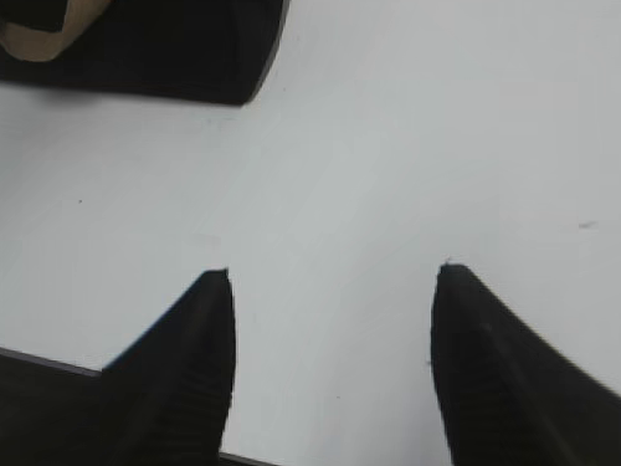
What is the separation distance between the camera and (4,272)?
0.380 m

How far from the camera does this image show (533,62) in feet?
1.416

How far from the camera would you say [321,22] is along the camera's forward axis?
0.460 metres

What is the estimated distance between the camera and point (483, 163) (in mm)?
396

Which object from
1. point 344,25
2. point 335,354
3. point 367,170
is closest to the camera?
point 335,354

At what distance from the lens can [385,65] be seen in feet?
1.439

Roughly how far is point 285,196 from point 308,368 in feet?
0.364

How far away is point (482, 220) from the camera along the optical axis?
0.377 metres

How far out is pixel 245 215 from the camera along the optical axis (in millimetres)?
388

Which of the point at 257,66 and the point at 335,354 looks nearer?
the point at 335,354

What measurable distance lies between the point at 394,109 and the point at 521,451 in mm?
364

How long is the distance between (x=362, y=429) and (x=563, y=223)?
176mm

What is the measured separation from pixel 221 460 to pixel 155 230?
0.468 feet

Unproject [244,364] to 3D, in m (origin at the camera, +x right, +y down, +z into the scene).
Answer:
(-0.036, 0.072, 0.345)

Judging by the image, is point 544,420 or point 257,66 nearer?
point 544,420

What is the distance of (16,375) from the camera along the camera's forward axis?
0.351 m

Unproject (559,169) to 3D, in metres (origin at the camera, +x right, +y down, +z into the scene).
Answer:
(0.163, -0.041, 0.391)

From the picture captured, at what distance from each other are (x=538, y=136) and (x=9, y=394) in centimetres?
35.5

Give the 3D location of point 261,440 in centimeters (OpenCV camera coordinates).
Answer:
(-2.5, 10.7, 32.7)

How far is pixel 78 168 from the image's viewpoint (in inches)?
16.25

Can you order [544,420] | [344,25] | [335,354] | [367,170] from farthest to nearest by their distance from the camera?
1. [344,25]
2. [367,170]
3. [335,354]
4. [544,420]

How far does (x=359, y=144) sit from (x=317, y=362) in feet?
0.488

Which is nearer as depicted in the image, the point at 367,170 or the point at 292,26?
the point at 367,170
